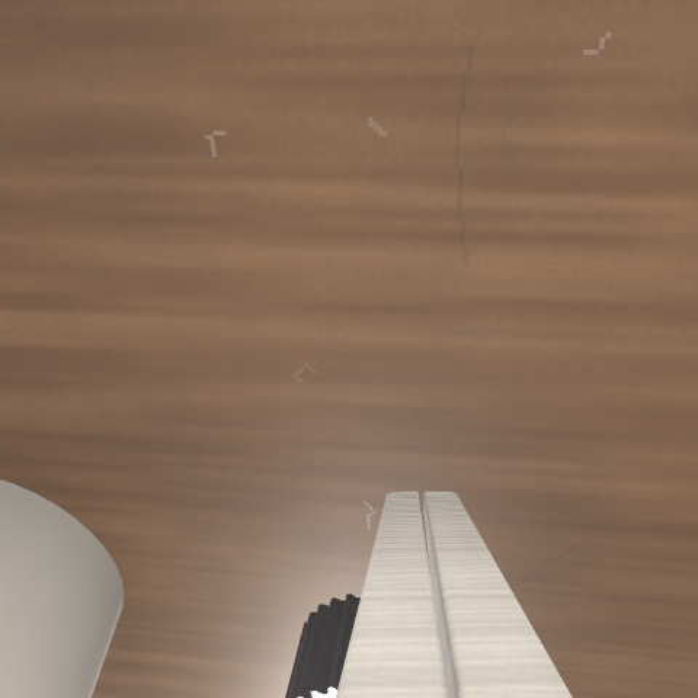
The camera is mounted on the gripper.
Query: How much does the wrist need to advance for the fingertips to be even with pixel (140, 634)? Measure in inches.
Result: 1.0 in
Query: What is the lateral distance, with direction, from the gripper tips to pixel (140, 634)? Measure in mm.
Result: left by 68 mm
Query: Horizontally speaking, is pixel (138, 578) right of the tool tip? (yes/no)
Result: no
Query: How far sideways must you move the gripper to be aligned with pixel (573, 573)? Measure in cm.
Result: right by 3.3 cm
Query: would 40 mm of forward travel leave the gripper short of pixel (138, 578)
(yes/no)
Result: no
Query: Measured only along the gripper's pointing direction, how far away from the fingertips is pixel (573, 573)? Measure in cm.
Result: 0.7 cm
